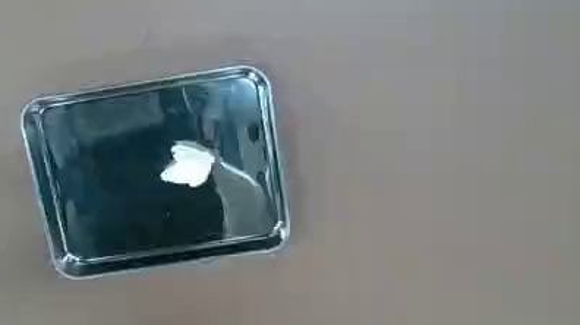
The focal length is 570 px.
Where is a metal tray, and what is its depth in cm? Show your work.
Pixel: (157, 172)
Edge pixels: (37, 190), (279, 154)
Apparent size = √((279 − 37)² + (190 − 154)²) = 245 px
Physical size ≈ 26.8 cm
Distance = focal length × physical size / apparent size = 570 × 26.8 / 245 = 62.4 cm
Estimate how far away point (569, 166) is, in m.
0.619
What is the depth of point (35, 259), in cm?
64.5
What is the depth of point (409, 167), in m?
0.621
